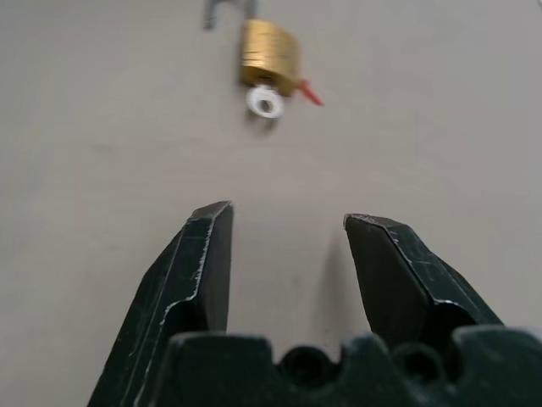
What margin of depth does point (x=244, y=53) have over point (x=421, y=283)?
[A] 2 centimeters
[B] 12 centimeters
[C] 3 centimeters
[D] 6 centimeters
[D] 6 centimeters
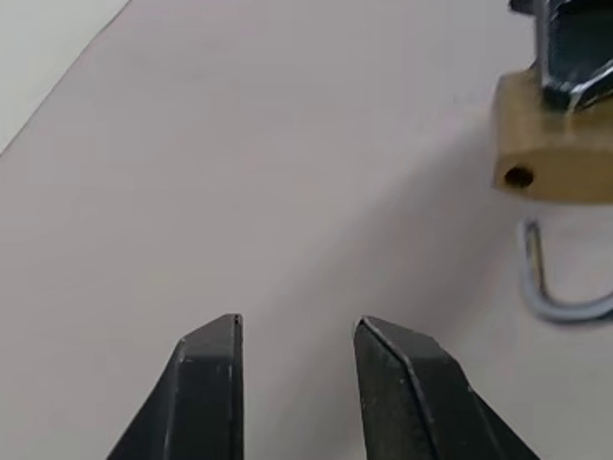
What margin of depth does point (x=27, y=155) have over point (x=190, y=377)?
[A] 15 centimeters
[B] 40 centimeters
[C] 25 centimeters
[C] 25 centimeters
